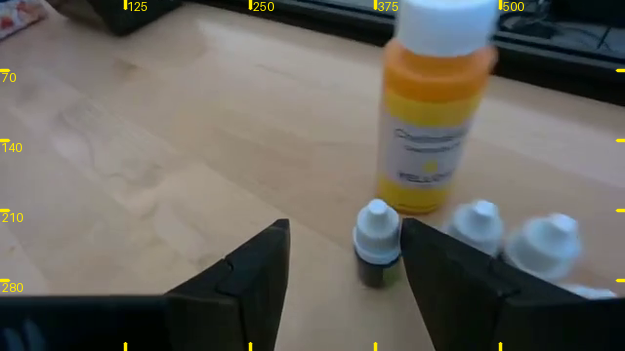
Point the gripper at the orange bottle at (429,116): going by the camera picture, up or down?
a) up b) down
a
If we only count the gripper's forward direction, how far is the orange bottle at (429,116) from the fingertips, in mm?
10 mm
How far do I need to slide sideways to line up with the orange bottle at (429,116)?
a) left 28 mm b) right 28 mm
b
